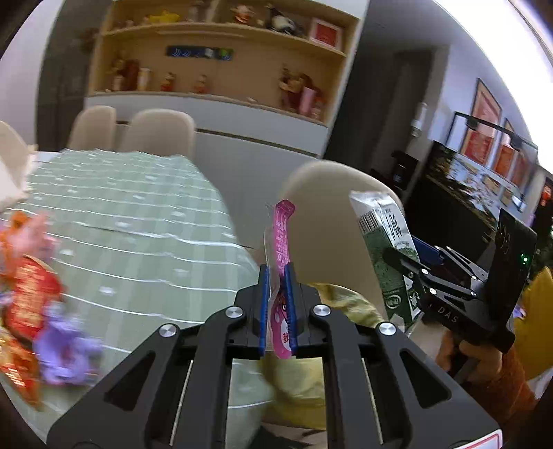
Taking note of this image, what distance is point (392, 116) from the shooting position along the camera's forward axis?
229.8 cm

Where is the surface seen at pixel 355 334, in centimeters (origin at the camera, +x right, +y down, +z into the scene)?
(2.8, 4.0, 6.3)

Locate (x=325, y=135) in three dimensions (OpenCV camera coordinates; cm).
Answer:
(29.7, -50.2, 115.6)

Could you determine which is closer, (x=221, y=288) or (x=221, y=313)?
(x=221, y=313)

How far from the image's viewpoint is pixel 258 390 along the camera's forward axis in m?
0.20

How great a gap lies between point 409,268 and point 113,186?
0.55m

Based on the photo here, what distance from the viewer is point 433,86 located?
1.30 meters

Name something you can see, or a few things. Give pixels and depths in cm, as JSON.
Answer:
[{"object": "pink wrapper", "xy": [282, 238], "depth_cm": 14.4}, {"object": "yellow cloth", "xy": [311, 387], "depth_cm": 21.2}]

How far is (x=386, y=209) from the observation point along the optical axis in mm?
211

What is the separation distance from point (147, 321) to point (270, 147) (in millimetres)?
1128

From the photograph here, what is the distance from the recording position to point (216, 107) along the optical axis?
1.03m

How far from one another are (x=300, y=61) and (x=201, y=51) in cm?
67.0

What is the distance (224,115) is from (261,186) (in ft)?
1.59

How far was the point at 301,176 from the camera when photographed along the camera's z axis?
1.848 ft

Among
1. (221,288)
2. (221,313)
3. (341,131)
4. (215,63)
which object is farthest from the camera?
(341,131)

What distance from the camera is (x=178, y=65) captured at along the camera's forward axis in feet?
3.47

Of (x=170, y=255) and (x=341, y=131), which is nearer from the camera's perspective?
(x=170, y=255)

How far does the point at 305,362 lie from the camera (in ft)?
0.77
